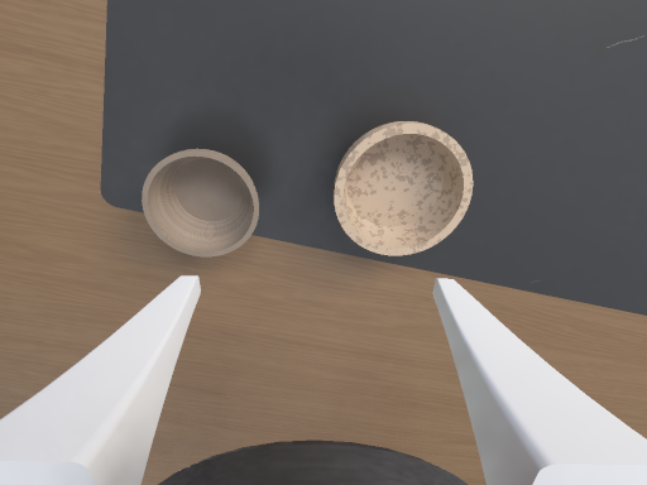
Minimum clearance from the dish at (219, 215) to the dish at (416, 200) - 3.8cm
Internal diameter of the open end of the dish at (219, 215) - 5.2cm
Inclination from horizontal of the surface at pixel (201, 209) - 0 degrees
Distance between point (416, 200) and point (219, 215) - 11.1cm
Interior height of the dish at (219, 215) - 2.3cm
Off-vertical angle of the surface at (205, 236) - 20 degrees
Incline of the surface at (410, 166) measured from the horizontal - 0 degrees
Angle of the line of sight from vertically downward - 28 degrees
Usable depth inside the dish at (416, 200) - 1.9cm
